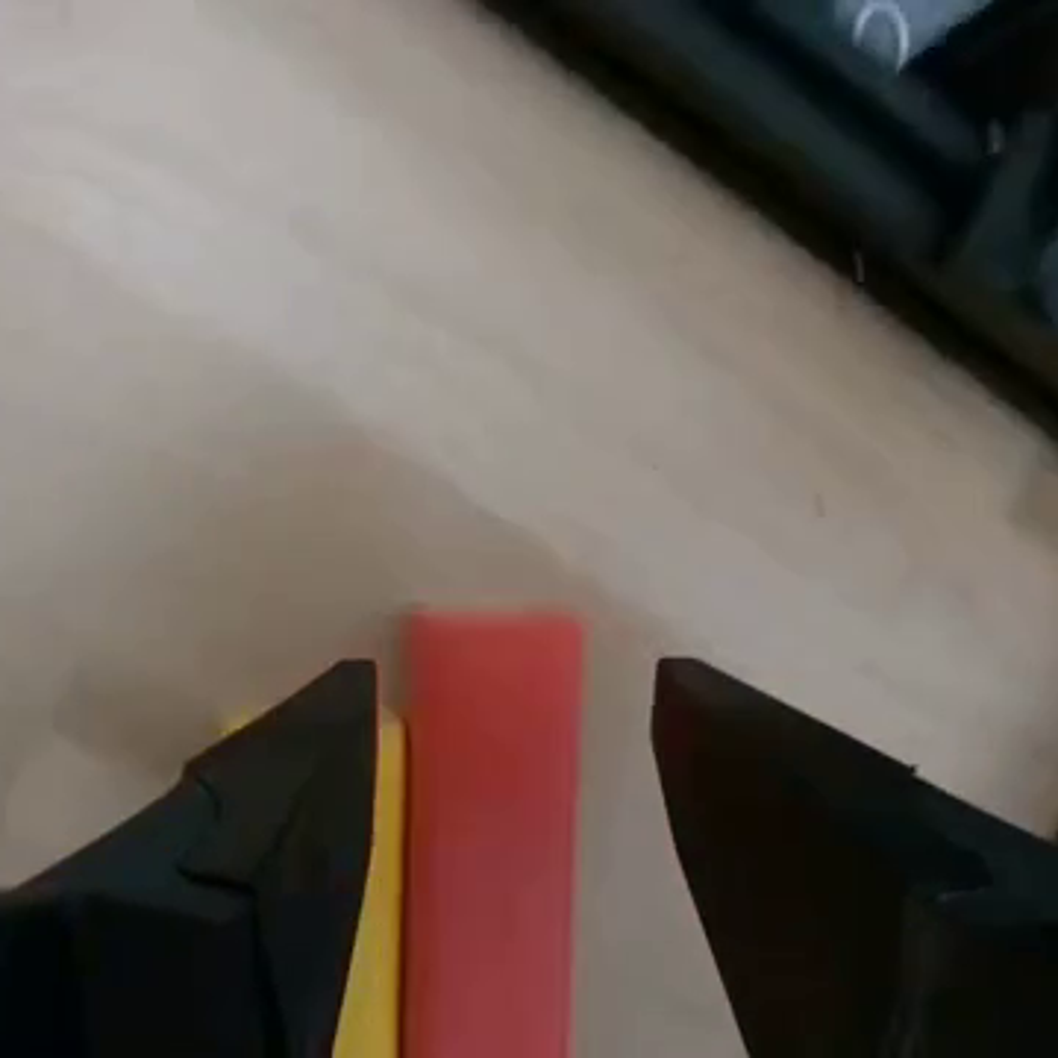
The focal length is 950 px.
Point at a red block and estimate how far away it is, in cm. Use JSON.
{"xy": [492, 794], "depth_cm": 13.9}
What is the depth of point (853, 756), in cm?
7.9
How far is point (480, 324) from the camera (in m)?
0.139
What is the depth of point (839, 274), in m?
0.148
